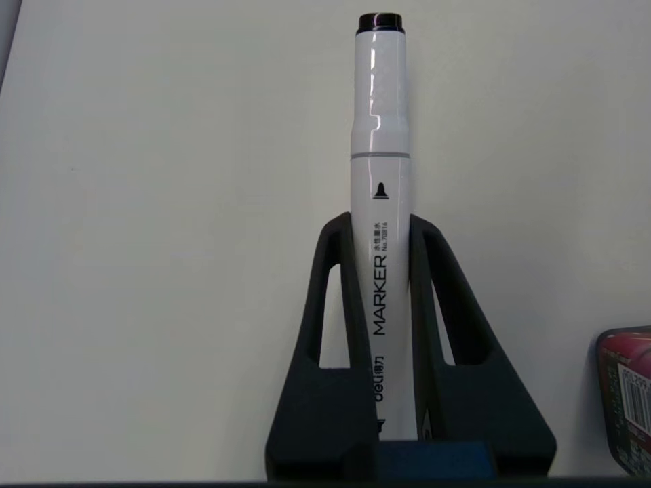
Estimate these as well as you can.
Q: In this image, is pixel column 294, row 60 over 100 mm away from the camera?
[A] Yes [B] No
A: [A] Yes
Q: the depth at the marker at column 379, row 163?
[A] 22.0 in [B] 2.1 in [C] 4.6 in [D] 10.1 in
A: [C] 4.6 in
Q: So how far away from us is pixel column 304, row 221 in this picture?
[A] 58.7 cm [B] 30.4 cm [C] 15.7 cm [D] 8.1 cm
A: [C] 15.7 cm
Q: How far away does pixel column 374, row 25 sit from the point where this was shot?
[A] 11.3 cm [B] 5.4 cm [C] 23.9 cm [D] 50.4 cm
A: [A] 11.3 cm
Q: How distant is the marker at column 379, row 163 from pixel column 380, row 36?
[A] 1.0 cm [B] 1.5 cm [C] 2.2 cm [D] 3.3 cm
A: [D] 3.3 cm
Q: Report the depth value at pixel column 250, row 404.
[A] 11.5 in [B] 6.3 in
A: [B] 6.3 in
